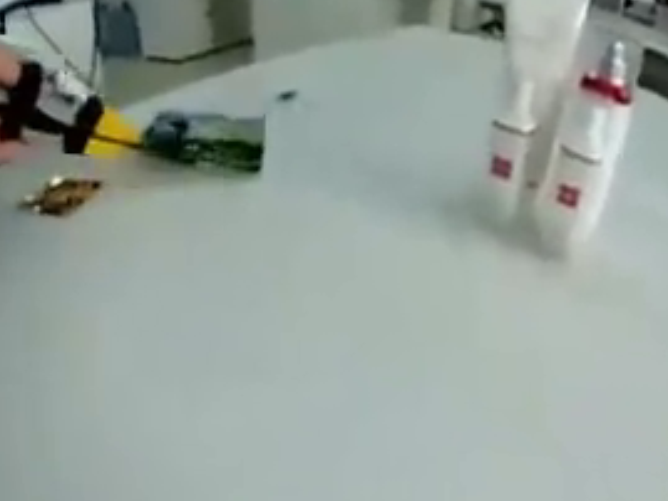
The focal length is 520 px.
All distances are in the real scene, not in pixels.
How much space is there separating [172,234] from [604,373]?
0.298 m

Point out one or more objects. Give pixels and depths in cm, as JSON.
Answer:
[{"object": "sachet", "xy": [212, 140], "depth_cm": 48.3}, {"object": "white tube", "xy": [532, 68], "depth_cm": 33.3}, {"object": "slimmer white bottle", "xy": [589, 150], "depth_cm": 30.9}]

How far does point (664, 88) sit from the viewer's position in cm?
256.1

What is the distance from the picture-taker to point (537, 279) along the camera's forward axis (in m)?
0.339

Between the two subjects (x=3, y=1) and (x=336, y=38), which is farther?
(x=336, y=38)

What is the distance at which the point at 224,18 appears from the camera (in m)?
3.809

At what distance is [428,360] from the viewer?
271 millimetres

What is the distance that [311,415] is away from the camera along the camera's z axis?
9.30 inches

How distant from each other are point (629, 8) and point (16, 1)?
3880 mm

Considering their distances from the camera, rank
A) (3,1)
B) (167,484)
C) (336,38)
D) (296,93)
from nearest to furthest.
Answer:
1. (167,484)
2. (3,1)
3. (296,93)
4. (336,38)

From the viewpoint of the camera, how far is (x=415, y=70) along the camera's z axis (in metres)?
0.757

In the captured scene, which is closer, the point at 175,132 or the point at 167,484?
the point at 167,484

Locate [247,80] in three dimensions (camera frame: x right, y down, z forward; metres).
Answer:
(-0.112, -0.236, 0.683)

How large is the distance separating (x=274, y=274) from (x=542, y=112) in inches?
8.62

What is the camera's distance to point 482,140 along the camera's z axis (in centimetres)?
54.0

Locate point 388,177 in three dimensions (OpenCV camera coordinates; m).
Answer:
(0.047, -0.063, 0.444)

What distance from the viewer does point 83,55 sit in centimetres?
188.1

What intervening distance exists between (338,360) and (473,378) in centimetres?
7.2
